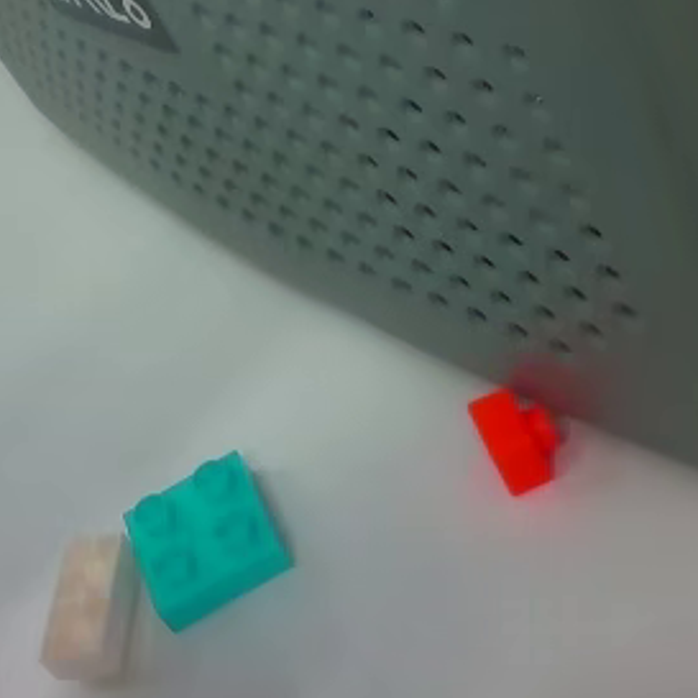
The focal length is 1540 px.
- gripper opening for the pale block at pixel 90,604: 0.020 m
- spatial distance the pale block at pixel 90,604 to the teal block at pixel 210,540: 0.032 m
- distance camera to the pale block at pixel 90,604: 0.354 m
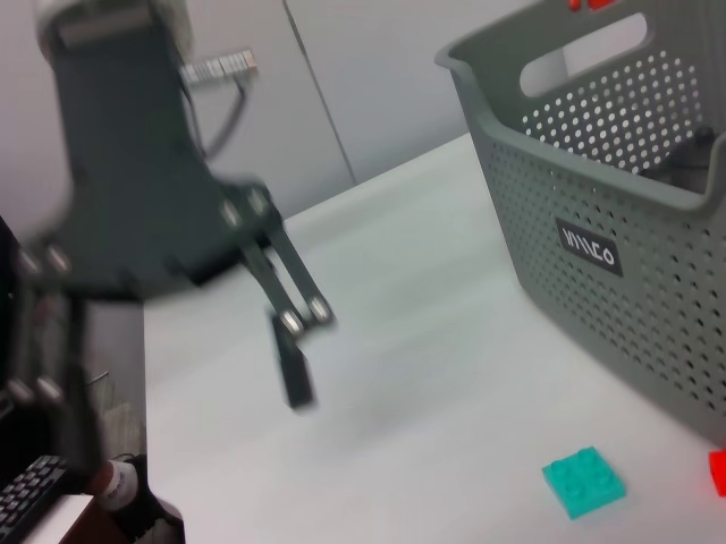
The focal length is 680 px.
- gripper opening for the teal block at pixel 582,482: 0.033 m
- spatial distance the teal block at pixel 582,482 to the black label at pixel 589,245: 0.126 m
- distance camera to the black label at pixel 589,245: 0.370 m
